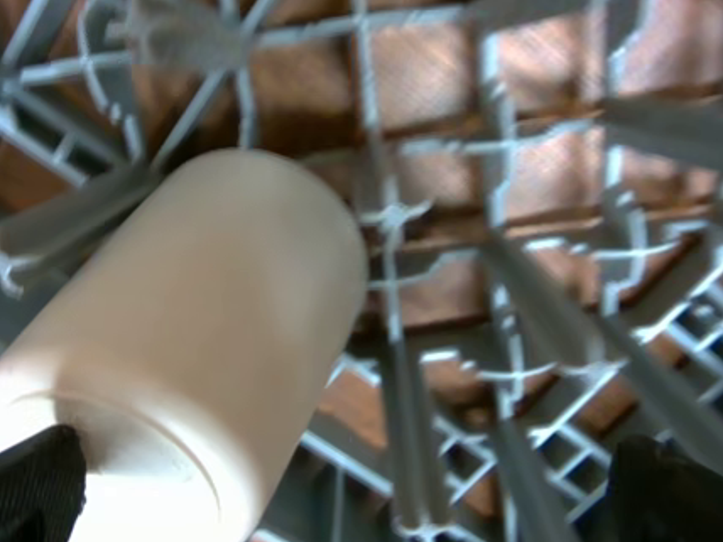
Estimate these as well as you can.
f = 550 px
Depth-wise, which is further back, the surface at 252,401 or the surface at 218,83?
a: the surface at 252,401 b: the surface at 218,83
b
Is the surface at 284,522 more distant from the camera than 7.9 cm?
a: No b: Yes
b
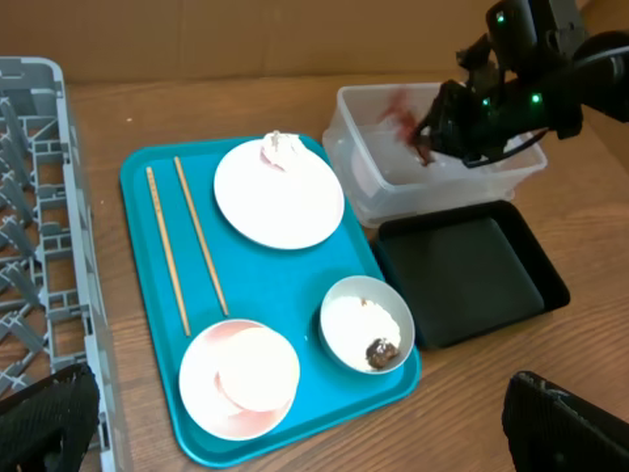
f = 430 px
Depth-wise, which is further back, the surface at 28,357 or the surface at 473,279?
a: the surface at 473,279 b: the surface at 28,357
a
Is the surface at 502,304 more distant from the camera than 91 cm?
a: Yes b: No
b
